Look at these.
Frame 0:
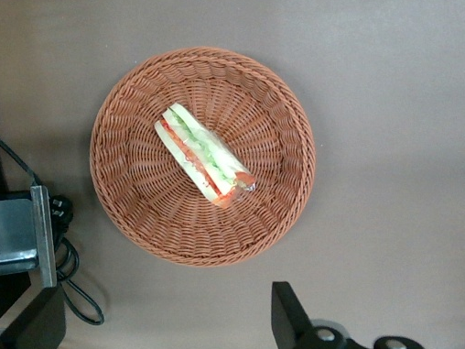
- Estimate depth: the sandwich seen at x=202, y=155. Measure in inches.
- ~16.1 inches
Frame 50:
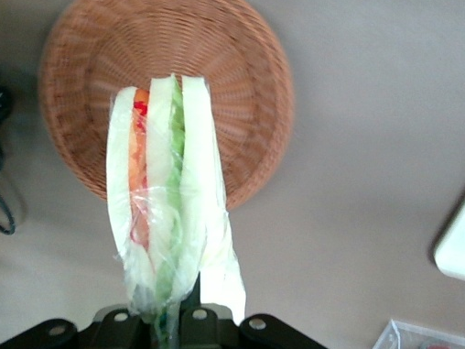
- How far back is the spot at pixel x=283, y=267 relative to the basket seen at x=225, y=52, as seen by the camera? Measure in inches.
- ~5.4 inches
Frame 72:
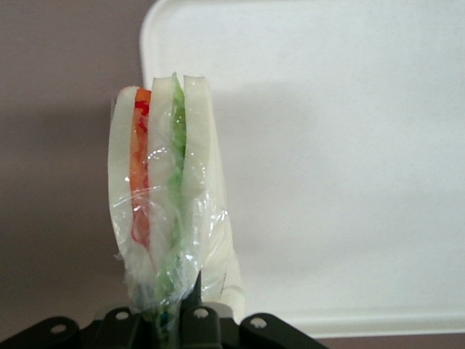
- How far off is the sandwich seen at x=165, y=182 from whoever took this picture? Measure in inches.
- ~4.9 inches
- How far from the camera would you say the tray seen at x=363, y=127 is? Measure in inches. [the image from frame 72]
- ~10.1 inches
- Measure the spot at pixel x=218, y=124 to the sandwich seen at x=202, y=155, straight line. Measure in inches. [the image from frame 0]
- ~3.5 inches
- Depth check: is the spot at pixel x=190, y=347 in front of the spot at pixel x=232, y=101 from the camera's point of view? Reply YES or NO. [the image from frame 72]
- YES
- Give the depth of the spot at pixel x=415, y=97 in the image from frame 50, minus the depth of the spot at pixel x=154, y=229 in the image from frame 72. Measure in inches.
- 13.0 inches
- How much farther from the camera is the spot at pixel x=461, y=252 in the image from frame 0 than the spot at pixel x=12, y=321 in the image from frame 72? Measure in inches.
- 10.2 inches
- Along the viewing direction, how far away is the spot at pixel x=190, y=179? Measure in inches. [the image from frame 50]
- ~5.0 inches
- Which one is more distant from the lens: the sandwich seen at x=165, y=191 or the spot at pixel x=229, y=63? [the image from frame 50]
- the spot at pixel x=229, y=63
